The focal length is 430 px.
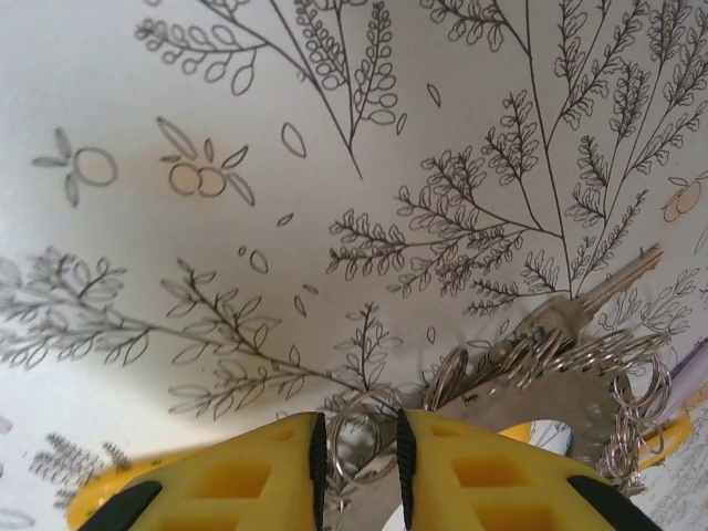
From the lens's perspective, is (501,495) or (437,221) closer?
(501,495)

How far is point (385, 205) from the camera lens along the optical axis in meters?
0.086

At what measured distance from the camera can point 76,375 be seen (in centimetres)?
8.0

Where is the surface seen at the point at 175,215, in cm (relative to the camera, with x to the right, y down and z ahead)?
(-3.1, -0.8, 7.2)

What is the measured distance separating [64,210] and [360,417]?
0.084 m

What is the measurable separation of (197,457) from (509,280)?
0.269 ft

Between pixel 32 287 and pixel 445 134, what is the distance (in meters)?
0.077

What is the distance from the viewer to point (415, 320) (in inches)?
4.15

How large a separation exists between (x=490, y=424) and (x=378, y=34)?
11.4cm

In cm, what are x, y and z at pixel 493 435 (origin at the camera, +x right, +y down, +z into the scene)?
(2.4, 3.0, 7.6)

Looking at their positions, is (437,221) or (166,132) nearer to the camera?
(166,132)

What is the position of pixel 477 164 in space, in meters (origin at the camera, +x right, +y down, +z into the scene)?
(0.025, -0.021, 0.090)

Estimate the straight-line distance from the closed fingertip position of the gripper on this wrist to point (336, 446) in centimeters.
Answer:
2.7

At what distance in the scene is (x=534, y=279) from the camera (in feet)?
0.376

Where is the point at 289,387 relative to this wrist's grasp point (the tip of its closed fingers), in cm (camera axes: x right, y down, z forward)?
(-1.7, -0.7, 0.8)

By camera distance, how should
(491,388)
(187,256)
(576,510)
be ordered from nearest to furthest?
(576,510), (187,256), (491,388)

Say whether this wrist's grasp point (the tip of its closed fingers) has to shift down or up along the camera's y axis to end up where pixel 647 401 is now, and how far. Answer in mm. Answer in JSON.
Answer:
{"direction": "down", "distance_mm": 18}

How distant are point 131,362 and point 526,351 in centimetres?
10.3

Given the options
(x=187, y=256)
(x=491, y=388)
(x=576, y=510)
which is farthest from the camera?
(x=491, y=388)

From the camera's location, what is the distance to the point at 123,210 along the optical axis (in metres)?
0.069

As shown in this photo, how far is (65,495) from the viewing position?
9.2 cm

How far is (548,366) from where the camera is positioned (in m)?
0.133

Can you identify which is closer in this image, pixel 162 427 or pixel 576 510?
pixel 576 510

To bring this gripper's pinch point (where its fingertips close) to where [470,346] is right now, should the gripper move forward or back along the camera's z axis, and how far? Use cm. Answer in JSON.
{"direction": "forward", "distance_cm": 2.5}

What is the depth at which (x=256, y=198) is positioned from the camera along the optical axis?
7.6 cm

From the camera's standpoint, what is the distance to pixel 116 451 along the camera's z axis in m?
0.091

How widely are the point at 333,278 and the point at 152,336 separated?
3.7 cm
